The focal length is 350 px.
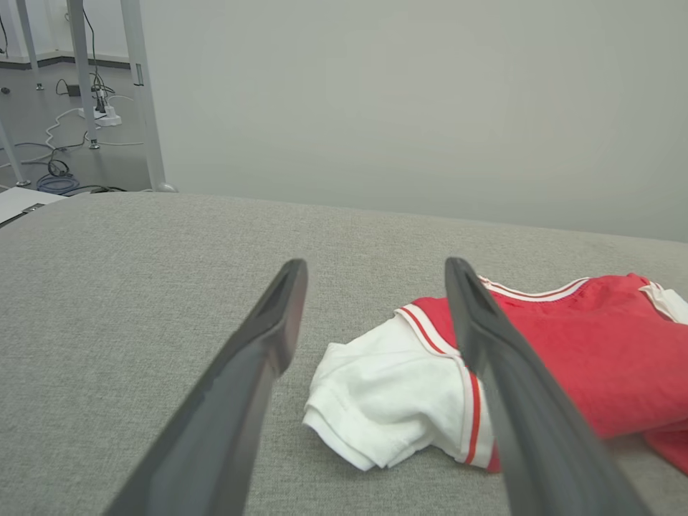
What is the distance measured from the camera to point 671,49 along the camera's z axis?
0.51 meters

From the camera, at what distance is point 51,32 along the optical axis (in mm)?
2458

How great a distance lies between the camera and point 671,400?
176 mm

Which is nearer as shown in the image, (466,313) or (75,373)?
(466,313)

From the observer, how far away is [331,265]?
1.077 feet

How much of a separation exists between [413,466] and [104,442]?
167 mm

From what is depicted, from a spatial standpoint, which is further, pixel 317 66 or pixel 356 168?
pixel 356 168

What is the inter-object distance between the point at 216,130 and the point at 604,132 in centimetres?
69.9

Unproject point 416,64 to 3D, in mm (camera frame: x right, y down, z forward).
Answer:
(116, -312, 543)

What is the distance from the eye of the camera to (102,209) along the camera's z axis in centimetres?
38.9

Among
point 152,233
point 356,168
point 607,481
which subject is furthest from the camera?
point 356,168

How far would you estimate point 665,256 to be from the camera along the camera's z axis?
17.63 inches

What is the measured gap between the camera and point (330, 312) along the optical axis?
27.8cm

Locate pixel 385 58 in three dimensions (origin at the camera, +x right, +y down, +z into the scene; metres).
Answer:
(0.066, -0.318, 0.540)

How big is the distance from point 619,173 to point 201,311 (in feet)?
2.52

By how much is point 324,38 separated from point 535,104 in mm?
371

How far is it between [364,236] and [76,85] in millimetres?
2329

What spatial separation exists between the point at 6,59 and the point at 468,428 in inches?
131.03

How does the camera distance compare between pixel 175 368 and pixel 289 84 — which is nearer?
pixel 175 368

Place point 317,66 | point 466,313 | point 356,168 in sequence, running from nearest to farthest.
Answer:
1. point 466,313
2. point 317,66
3. point 356,168

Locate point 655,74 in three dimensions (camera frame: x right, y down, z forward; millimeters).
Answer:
(526, -310, 535)

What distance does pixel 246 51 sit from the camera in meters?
0.54

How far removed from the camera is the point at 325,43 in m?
0.53
